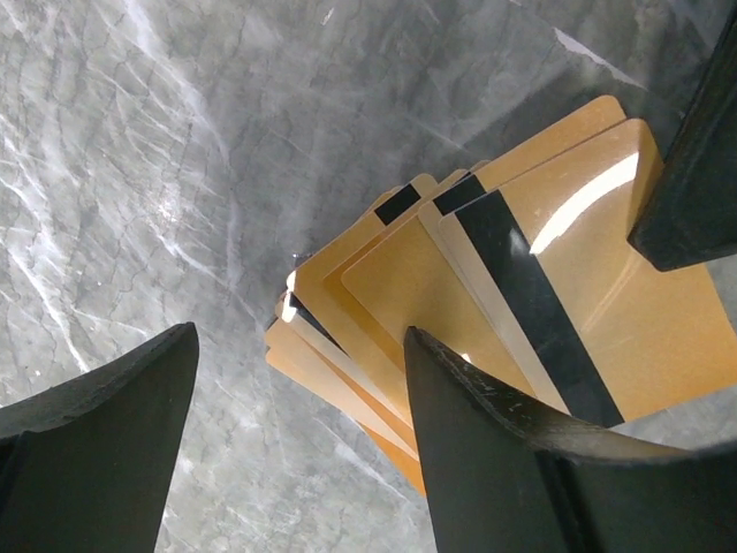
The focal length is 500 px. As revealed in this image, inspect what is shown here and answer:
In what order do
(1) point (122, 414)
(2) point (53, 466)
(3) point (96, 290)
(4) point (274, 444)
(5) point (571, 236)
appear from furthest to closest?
(4) point (274, 444)
(3) point (96, 290)
(5) point (571, 236)
(1) point (122, 414)
(2) point (53, 466)

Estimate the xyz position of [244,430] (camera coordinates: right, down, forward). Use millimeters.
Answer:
(-47, 58, 184)

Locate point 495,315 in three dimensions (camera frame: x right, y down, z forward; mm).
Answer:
(37, 11, 149)

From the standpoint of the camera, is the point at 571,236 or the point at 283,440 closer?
the point at 571,236

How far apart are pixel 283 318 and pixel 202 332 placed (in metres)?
0.03

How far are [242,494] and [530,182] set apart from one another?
0.16 metres

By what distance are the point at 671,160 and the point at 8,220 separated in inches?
7.65

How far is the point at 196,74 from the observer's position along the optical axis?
138mm

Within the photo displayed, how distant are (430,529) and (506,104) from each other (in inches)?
6.20

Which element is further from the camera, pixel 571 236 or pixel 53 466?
pixel 571 236

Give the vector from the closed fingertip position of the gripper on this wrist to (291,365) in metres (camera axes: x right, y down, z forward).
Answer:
(-0.005, 0.012, 0.020)

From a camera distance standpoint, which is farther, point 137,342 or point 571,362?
point 137,342

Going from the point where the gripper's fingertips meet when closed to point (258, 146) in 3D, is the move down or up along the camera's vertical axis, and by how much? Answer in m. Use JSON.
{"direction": "up", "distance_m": 0.057}

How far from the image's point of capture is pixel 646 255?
0.440 feet

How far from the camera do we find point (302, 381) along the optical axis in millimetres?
171

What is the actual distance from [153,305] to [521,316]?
4.71 inches

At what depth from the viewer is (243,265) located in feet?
0.52

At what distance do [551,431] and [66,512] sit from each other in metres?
0.07

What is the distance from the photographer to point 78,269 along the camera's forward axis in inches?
6.40

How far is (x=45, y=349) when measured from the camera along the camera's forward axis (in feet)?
0.58

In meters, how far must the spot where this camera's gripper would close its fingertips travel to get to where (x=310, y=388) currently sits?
0.03

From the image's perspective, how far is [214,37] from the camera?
13.4 centimetres

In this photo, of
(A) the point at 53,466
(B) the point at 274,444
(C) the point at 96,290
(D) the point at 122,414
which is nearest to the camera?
(A) the point at 53,466

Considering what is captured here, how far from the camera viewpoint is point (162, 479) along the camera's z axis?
0.373 feet

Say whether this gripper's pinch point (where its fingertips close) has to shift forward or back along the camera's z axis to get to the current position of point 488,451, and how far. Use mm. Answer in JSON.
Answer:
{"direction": "back", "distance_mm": 70}

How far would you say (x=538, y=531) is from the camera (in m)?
0.06

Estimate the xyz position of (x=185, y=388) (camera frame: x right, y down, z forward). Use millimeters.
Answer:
(-51, 31, 133)
